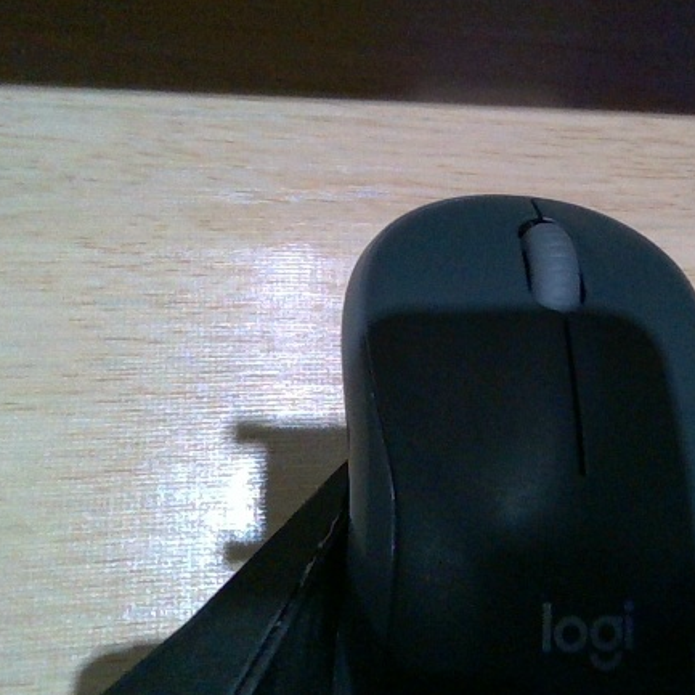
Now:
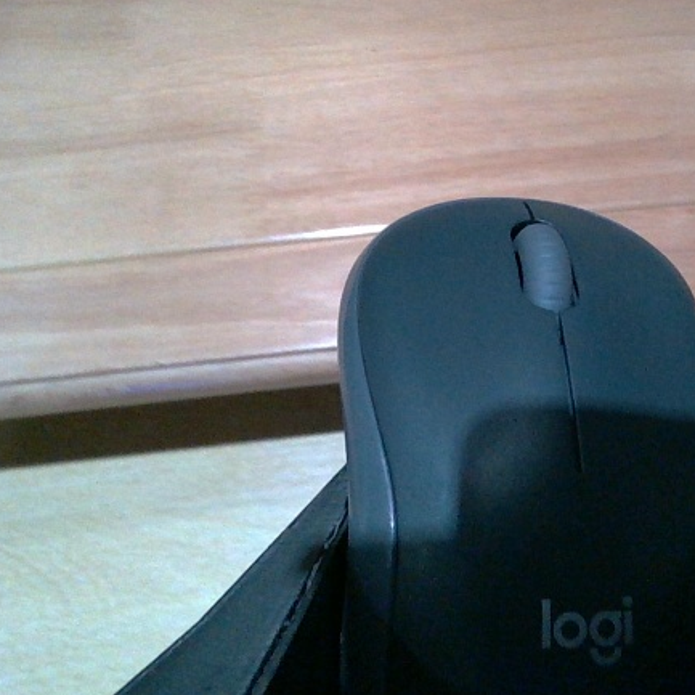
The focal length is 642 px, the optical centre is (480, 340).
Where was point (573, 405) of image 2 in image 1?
moved
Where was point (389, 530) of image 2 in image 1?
moved
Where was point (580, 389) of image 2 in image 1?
moved
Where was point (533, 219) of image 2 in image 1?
on the gripper
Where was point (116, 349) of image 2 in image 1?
out of view
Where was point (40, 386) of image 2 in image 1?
out of view
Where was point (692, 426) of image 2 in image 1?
on the gripper
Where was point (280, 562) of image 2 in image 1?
on the gripper
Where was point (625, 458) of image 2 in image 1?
on the gripper
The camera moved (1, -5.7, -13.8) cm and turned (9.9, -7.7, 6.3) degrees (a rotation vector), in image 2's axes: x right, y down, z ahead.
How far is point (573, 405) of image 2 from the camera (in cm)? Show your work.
Same point in image 1: it moved, so can't triangulate
Estimated depth ≈ 8.2 cm
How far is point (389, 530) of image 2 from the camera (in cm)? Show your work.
Same point in image 1: it moved, so can't triangulate
Estimated depth ≈ 7.5 cm
